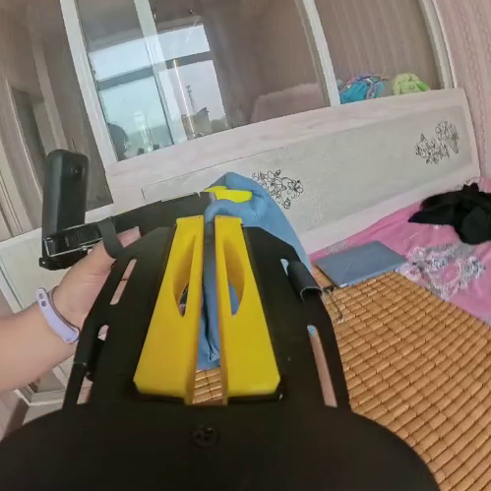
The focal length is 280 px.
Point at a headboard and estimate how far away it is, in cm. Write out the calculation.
Position in the image: (334, 173)
Edges: (281, 117), (312, 251)
Apparent size = √((312 - 281)² + (251 - 117)²) = 138 px
Physical size ≈ 52.2 cm
Distance = focal length · physical size / apparent size = 280 · 52.2 / 138 = 105.9 cm
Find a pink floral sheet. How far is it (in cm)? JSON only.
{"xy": [442, 255], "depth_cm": 75.1}
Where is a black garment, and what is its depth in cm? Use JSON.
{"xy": [439, 209], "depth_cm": 93.5}
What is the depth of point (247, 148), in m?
0.95
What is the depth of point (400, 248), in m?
0.88
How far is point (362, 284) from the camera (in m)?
0.78
